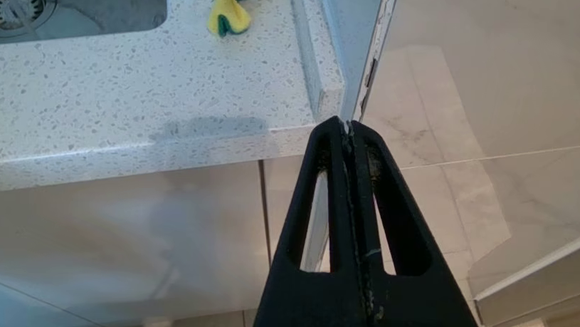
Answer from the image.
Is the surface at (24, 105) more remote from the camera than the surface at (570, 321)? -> No
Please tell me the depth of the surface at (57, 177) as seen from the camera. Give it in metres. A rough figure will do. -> Approximately 0.32 meters
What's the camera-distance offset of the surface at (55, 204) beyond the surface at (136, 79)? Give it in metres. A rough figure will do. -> Approximately 0.06 meters
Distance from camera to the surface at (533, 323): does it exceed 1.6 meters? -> No
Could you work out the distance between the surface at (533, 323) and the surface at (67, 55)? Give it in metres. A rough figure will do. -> Approximately 1.07 meters
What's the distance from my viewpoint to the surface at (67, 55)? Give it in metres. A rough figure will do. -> Approximately 0.34 meters
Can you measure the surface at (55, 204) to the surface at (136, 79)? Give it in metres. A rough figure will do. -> Approximately 0.14 meters
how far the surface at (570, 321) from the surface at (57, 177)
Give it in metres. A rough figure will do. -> Approximately 1.06 meters
